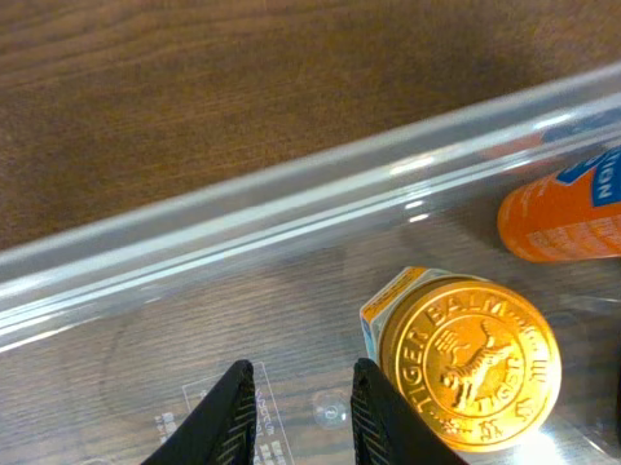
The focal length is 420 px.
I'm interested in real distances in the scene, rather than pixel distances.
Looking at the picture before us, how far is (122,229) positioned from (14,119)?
0.06 m

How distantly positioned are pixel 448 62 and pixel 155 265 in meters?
0.13

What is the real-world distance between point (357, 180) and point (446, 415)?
84mm

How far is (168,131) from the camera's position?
0.16 metres

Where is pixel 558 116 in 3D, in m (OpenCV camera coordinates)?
(0.093, -0.043, 0.157)

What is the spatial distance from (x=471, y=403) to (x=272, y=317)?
0.241 feet

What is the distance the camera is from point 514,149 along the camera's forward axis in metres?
0.16

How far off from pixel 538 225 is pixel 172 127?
0.13 metres

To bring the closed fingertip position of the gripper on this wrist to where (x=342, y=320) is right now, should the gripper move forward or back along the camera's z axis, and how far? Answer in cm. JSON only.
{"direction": "forward", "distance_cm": 5.7}

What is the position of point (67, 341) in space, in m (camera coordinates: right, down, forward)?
(-0.088, 0.040, 0.151)

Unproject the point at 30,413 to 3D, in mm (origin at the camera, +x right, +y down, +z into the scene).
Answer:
(-101, 66, 149)

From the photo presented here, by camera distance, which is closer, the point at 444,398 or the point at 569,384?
the point at 444,398

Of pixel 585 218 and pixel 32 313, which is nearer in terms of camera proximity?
pixel 585 218

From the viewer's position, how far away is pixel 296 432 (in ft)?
0.49

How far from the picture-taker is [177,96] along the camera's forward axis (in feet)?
0.51

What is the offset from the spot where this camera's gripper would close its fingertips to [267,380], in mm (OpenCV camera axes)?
(-14, 19, 55)

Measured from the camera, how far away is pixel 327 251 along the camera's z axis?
0.503ft

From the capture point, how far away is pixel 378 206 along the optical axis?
0.506 ft

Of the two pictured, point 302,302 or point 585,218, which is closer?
point 585,218

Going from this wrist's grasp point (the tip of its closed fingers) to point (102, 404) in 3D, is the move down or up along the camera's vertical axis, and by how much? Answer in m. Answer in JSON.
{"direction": "down", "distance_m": 0.028}

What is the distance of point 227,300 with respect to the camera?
152 millimetres

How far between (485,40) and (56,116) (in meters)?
0.16

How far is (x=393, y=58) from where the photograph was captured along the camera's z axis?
15.8 cm

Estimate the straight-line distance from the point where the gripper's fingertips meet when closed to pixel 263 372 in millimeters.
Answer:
60

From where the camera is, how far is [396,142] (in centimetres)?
15.6
